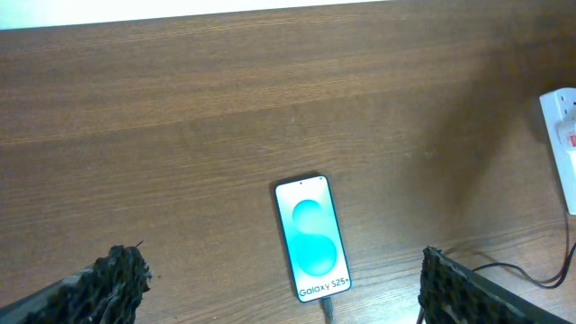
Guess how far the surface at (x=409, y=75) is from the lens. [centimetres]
Around 45.5 centimetres.

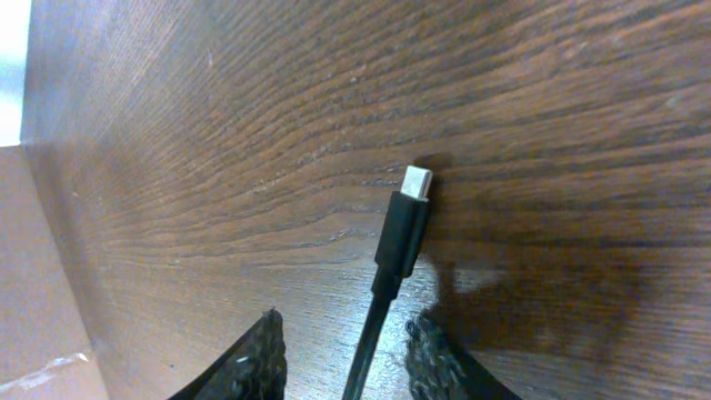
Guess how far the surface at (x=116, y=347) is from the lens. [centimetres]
Around 47.2 centimetres.

